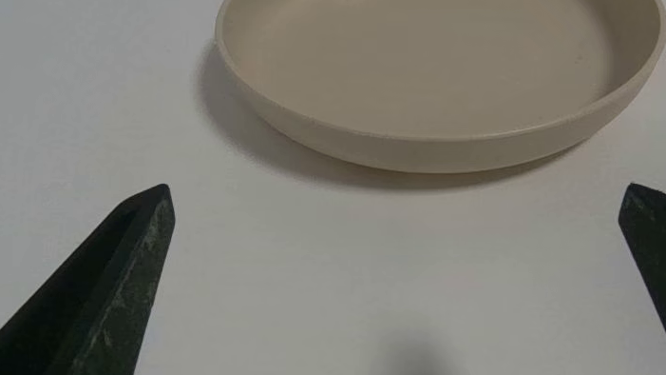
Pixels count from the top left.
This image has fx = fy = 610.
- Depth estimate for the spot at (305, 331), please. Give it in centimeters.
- The camera is 21.1cm from the spot at (305, 331).
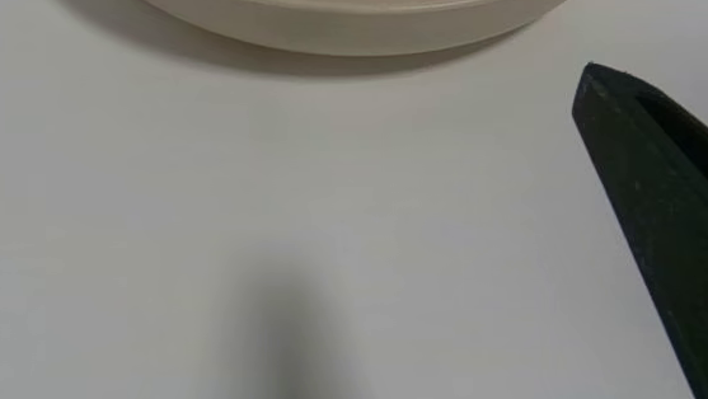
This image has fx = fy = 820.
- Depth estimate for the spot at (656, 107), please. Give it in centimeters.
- The camera is 11.5cm from the spot at (656, 107).
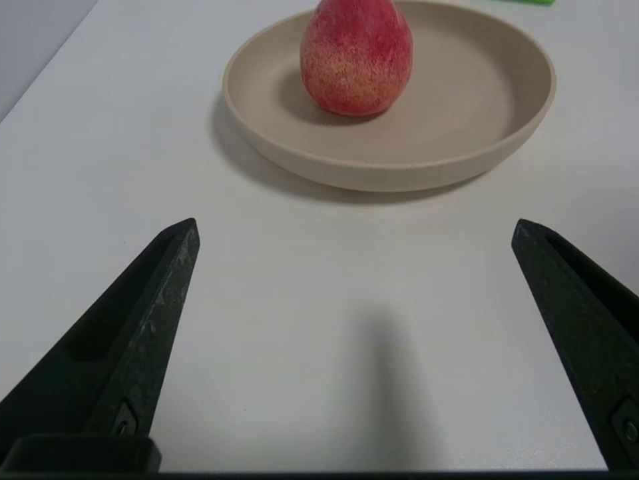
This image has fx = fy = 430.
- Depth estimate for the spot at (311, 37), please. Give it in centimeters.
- The camera is 25.5cm from the spot at (311, 37).
